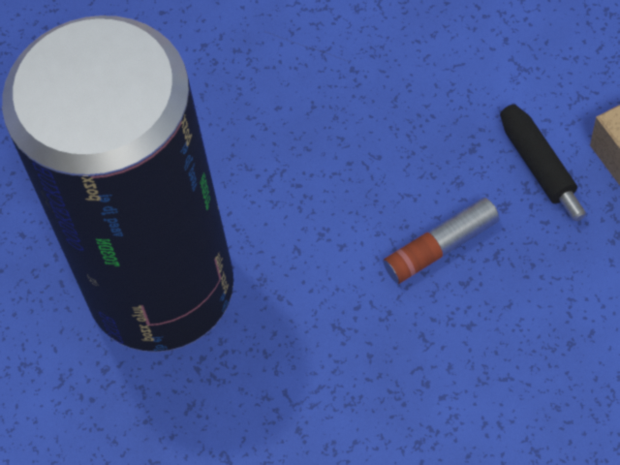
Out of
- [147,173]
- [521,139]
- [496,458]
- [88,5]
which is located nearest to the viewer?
[147,173]

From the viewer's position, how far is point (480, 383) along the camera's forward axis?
1.682 feet

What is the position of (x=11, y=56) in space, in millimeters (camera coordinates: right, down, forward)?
(-118, -69, 587)

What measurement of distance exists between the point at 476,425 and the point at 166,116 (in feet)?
0.544

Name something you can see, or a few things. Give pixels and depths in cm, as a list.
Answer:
- can (123, 177): 41.3 cm
- battery (441, 240): 52.7 cm

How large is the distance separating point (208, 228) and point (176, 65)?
7.0 centimetres

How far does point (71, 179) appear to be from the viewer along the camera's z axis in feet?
1.354

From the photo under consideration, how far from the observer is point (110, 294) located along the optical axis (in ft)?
1.579

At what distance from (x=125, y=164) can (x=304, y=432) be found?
141 mm

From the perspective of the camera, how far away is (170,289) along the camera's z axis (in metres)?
0.480

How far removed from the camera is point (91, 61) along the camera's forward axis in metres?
0.421

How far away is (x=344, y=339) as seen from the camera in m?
0.523

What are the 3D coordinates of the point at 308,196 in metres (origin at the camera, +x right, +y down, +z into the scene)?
(-0.001, -0.013, 0.550)

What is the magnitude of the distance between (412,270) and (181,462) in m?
0.104

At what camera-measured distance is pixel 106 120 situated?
16.21 inches

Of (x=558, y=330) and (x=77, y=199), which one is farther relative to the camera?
(x=558, y=330)

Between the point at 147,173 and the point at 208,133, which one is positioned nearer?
the point at 147,173

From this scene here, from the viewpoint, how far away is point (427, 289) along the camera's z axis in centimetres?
53.0
